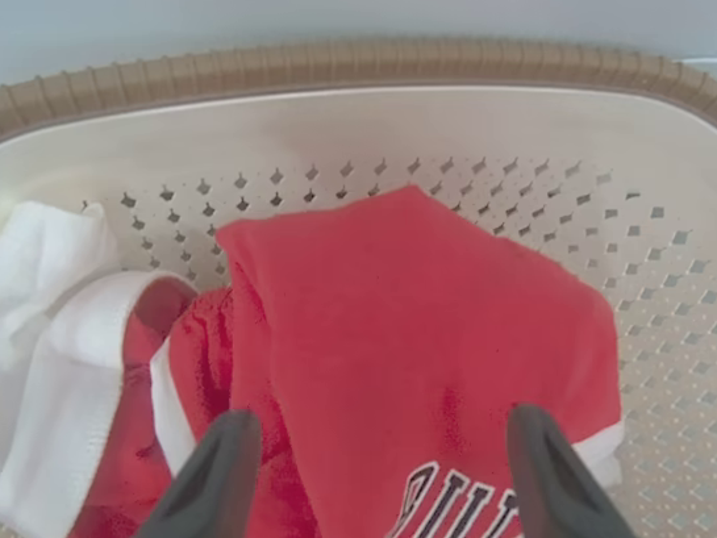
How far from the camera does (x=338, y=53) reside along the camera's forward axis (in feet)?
0.728

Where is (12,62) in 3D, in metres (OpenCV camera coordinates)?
(-0.111, -0.065, 0.220)

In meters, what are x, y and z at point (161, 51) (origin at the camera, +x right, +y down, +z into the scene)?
(-0.064, -0.070, 0.224)

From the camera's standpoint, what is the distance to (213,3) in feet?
0.682

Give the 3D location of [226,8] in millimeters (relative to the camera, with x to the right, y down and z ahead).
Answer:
(-39, -78, 210)

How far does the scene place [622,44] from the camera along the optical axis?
0.806 ft

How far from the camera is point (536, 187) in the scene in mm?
251

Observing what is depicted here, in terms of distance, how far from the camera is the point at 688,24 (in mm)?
238

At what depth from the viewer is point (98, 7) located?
20.4 centimetres

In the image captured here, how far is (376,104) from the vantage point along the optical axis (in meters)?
0.230

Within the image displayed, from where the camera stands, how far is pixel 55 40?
0.214m

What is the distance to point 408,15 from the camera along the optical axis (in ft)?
0.725
